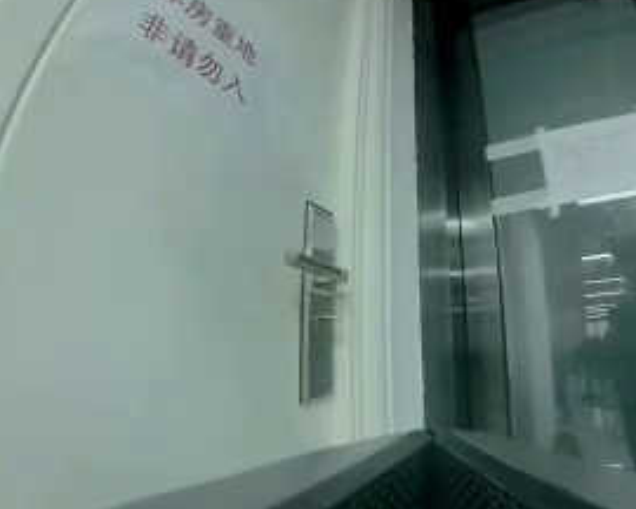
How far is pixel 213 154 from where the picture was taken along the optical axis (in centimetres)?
47.3

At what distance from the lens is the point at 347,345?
0.609 m

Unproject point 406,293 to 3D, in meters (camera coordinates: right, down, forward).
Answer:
(0.196, 0.089, 0.780)

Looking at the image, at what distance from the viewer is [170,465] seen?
1.198ft

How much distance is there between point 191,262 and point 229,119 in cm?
20.6

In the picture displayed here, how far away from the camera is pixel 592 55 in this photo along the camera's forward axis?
77.0cm

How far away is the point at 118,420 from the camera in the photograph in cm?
33.7

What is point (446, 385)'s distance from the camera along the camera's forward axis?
75.2 cm

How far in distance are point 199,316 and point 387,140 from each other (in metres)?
0.543

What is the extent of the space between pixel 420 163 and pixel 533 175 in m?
0.317

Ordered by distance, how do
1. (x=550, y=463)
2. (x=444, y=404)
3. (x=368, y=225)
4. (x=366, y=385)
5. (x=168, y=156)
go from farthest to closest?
(x=444, y=404) > (x=368, y=225) > (x=366, y=385) > (x=168, y=156) > (x=550, y=463)

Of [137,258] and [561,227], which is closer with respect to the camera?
[137,258]

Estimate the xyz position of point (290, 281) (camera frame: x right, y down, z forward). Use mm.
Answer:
(-42, 41, 559)

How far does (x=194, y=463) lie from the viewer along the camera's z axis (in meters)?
0.388

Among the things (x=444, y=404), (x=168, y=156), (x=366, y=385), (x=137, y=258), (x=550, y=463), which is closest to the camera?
(x=550, y=463)

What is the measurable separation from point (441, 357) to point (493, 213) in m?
0.423

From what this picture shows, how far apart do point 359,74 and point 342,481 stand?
80.7 centimetres

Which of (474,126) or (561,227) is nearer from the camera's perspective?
(561,227)

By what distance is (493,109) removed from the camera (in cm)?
94.6

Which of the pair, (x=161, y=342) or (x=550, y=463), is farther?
(x=161, y=342)

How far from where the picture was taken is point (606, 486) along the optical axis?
52 millimetres

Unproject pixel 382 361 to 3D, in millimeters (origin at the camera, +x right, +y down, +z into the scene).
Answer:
(113, 199, 633)

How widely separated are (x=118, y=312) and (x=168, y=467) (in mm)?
174
